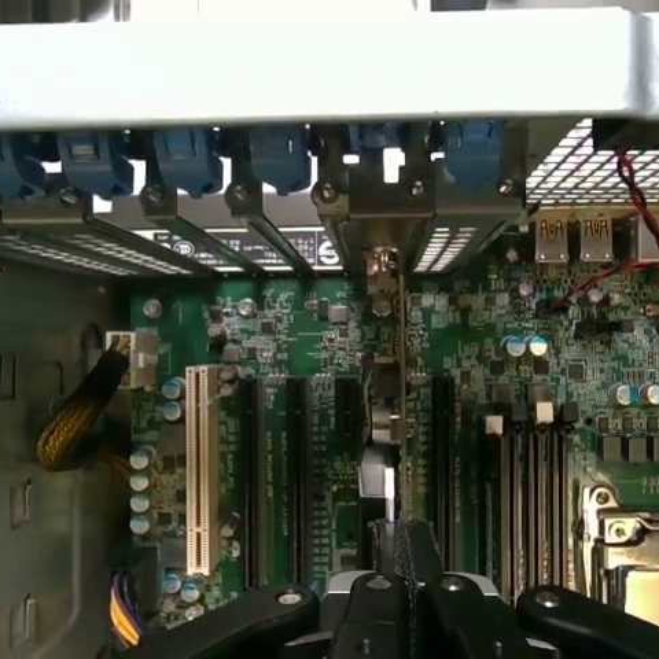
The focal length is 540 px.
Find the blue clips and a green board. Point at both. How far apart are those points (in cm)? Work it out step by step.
Blue clips: pixel (279, 151), depth ≈ 11.0 cm
Green board: pixel (567, 371), depth ≈ 23.1 cm
Offset in the image plane ≈ 11.8 cm
Depth offset = 23.1 - 11.0 = 12.1 cm
Total distance = √(offset in the image plane² + depth offset²) = √(11.8² + 12.1²) = 16.9 cm
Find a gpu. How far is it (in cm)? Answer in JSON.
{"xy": [386, 412], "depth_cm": 17.1}
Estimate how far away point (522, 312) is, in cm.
23.2
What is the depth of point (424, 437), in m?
0.232
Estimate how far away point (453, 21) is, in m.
0.082
